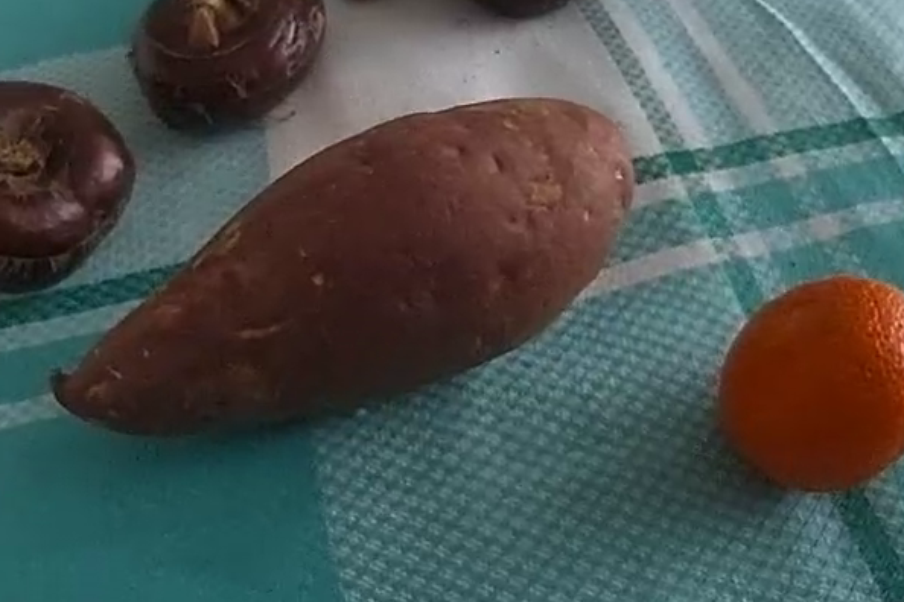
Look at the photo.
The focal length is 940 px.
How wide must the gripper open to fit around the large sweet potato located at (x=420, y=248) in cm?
It's about 3.6 cm across.
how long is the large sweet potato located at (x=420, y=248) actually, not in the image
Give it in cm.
Somewhere around 9.4 cm.
